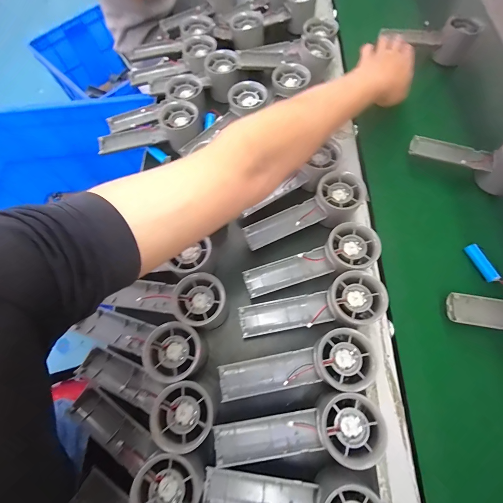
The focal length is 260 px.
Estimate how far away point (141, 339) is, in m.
0.274
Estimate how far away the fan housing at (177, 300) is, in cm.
30.8
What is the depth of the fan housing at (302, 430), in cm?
25.6
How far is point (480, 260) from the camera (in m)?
0.339
